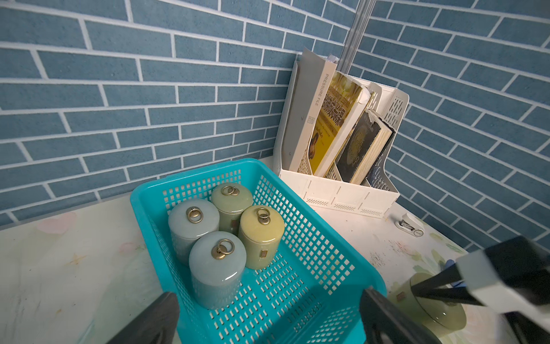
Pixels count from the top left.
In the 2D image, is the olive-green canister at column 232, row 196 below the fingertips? no
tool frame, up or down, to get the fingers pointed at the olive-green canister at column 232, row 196 down
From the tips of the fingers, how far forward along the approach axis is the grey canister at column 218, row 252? about 13.6 cm
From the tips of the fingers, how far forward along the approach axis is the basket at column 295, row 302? about 15.3 cm
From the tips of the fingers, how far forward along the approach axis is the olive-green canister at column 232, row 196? about 25.0 cm
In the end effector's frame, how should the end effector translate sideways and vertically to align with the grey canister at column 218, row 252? 7.0 cm to the left and 11.2 cm down
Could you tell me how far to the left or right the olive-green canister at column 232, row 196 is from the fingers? 6.9 cm to the left
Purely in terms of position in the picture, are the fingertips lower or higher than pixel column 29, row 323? higher
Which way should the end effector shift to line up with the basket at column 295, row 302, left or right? right
